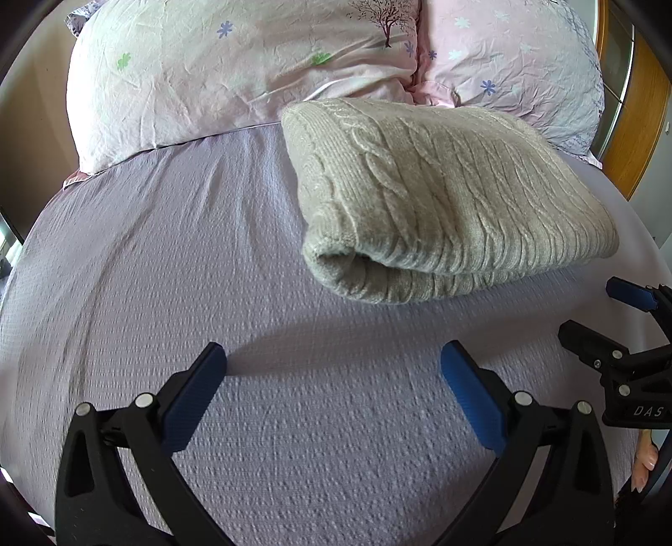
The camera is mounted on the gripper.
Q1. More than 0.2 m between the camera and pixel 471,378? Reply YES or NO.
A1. NO

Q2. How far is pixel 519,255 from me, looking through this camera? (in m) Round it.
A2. 0.10 m

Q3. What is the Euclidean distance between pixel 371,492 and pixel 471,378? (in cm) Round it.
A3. 6 cm

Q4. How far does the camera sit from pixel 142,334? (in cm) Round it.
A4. 11 cm

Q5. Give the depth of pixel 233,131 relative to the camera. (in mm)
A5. 253 mm

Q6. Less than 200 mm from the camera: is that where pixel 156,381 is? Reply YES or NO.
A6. YES

